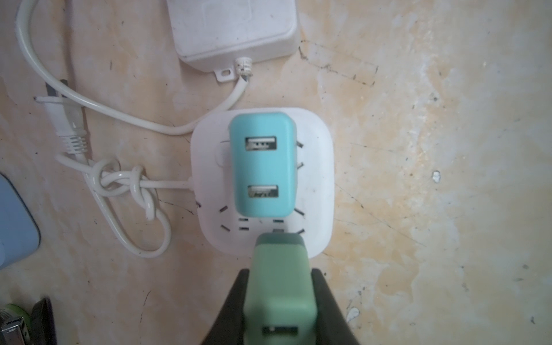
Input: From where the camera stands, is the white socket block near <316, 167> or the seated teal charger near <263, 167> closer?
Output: the seated teal charger
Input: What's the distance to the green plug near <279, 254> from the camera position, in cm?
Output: approximately 8.6 cm
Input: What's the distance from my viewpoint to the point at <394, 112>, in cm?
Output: approximately 13.3 cm
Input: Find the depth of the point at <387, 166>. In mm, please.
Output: approximately 140 mm
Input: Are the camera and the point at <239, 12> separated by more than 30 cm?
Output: nope
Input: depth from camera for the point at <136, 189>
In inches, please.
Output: approximately 6.2 in
